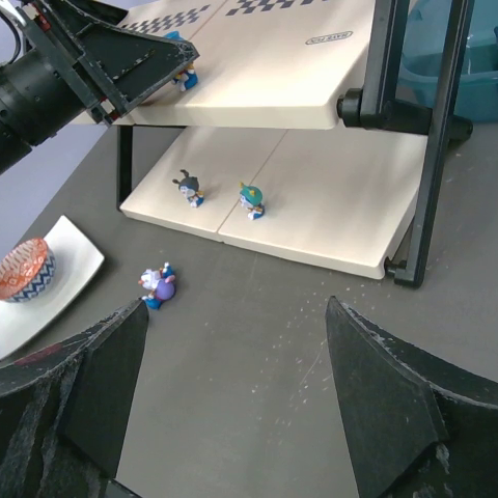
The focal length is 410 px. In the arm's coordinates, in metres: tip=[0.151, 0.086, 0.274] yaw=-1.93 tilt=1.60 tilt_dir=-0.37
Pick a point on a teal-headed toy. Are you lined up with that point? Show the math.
Teal-headed toy: at (251, 194)
Spot straight below the gripper: (373, 475)
Offset right in the picture ≈ -0.072 m
Offset up in the picture ≈ 0.304 m
Picture right, in the arm's axes = (cos(yaw), sin(yaw)) = (cos(-1.93), sin(-1.93)) = (-0.352, -0.936)
Picture up, in the arm's axes = (-sin(yaw), cos(yaw)) = (0.936, -0.352)
Move = offset right * picture right + offset up * picture up = -0.072 * (-0.352, -0.936) + 0.304 * (0.936, -0.352) = (0.310, -0.040) m
New position = tip + move = (0.151, 0.086) + (0.310, -0.040) = (0.461, 0.046) m
Length of the move = sqrt(0.310^2 + (-0.040)^2) = 0.313 m
Lined up (within 0.02 m)? 0.313 >= 0.02, so no
